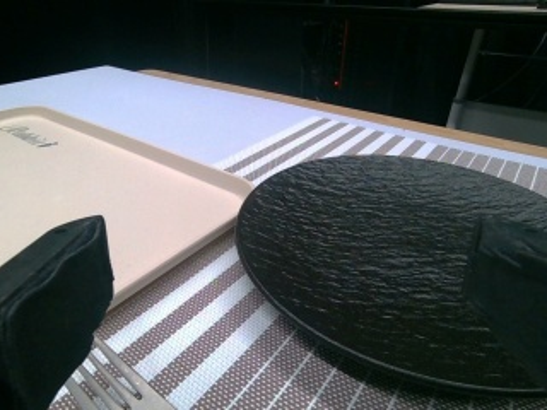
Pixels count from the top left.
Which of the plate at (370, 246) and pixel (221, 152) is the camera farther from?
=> pixel (221, 152)
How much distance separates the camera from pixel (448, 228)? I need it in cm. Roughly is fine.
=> 25
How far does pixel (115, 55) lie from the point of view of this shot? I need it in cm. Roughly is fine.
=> 95
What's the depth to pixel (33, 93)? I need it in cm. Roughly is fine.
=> 54
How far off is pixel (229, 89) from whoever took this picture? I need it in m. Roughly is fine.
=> 0.67
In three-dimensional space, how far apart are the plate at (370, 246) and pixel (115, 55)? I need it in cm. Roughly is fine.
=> 96
